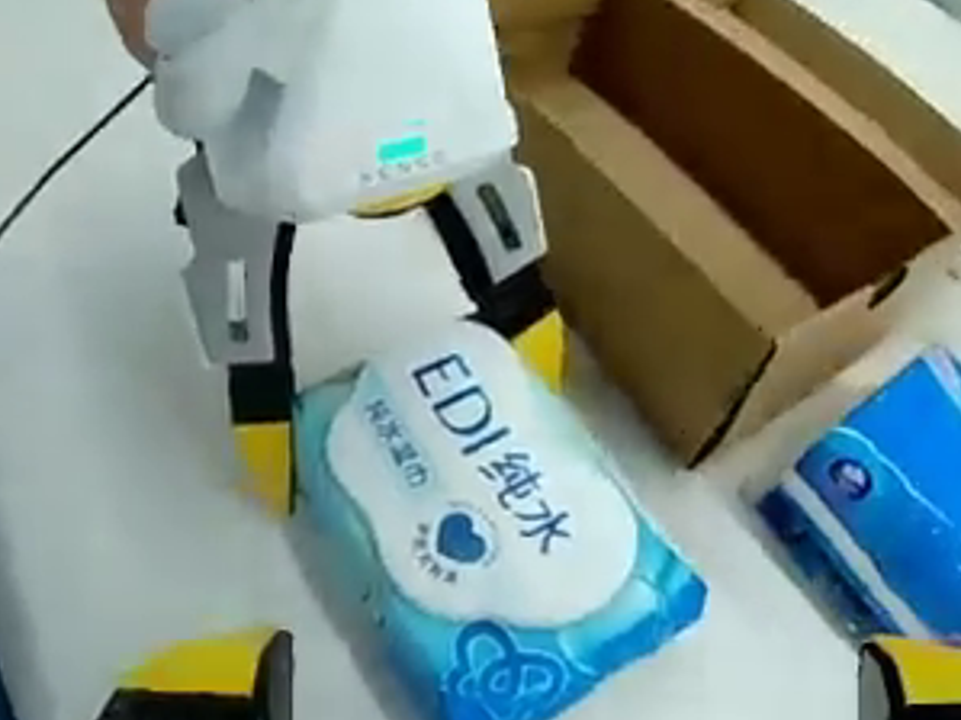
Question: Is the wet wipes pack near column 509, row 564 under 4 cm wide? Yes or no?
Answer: no

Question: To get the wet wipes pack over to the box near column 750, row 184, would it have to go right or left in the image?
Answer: right

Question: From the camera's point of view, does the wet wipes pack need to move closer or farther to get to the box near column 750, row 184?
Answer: farther

